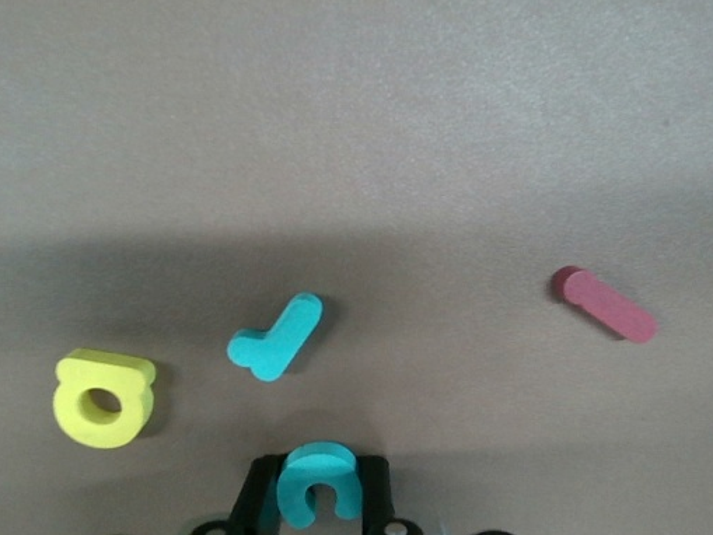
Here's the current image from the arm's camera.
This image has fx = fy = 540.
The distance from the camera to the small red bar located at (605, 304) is 14.2 cm.
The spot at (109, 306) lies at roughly 14.7 cm from the camera.
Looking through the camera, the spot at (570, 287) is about 14.1 cm away.
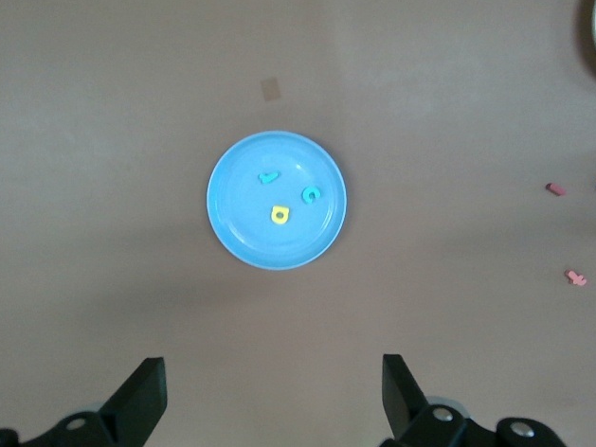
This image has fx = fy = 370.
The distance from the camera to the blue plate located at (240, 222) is 54.2 cm.
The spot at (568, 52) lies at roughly 51.0 cm from the camera.
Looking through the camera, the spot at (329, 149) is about 53.1 cm away.
